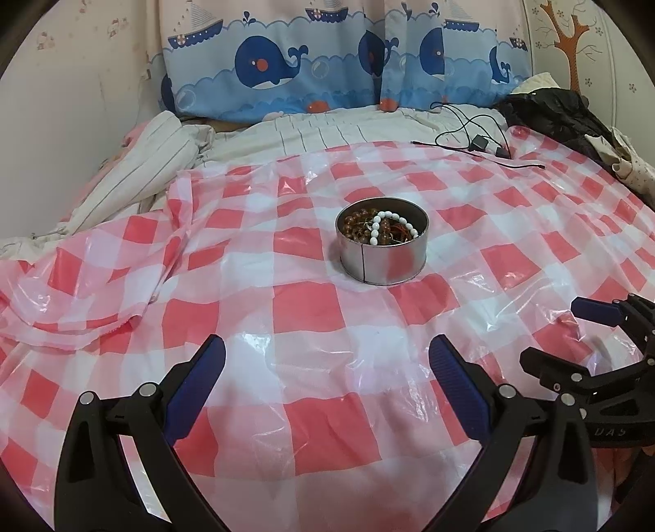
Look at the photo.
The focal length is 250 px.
Of the point at x=127, y=260 and the point at x=274, y=444, the camera is closer to the point at x=274, y=444.
The segment joining the point at x=530, y=167 and the point at x=509, y=285 has a length of seventeen inches.
The point at x=146, y=138 lies at a distance from the point at x=488, y=176 of about thirty-one inches.
From where the picture was taken, the point at x=509, y=285 is about eight inches away.
